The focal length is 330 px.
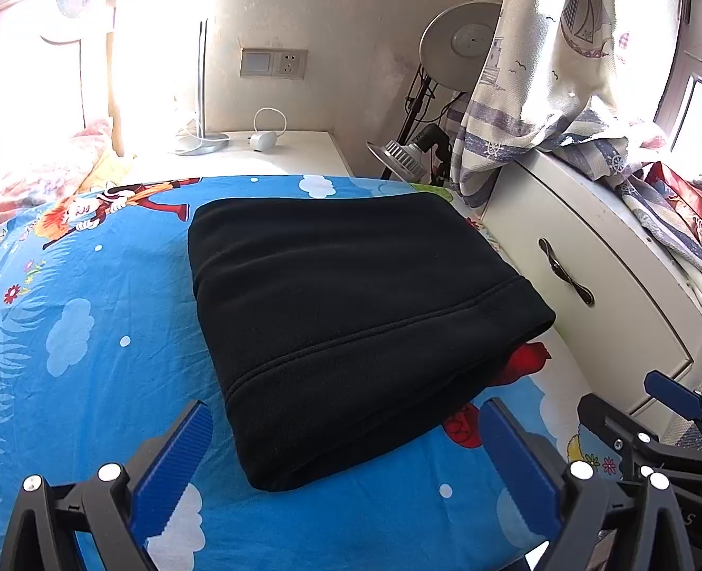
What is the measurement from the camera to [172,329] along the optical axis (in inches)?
11.81

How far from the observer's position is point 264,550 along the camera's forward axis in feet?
0.58

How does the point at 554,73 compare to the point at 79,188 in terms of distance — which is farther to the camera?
the point at 79,188

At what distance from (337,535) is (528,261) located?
48.6 centimetres

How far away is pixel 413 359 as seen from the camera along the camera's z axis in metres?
0.26

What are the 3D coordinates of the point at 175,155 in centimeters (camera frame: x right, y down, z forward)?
(-41.4, -32.1, 65.7)

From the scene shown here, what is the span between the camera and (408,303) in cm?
32.2

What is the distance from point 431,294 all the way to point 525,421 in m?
0.19

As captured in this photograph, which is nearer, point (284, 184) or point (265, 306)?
point (265, 306)

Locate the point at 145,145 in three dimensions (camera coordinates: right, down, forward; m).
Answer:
(-0.551, -0.394, 0.698)

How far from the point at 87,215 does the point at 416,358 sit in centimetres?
56.2

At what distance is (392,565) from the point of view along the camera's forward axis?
182mm

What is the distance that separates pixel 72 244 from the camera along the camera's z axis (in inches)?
14.37

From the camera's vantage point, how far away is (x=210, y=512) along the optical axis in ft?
0.62

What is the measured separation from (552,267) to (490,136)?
247 mm

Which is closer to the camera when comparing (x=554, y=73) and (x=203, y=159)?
(x=554, y=73)

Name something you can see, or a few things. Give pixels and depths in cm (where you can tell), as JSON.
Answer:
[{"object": "blue cartoon bed sheet", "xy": [58, 345]}, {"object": "white nightstand", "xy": [263, 150], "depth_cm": 71.3}, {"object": "floor lamp", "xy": [459, 34]}, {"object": "black pants", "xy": [348, 313], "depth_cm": 30.5}]

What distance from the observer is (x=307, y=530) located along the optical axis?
0.20 m
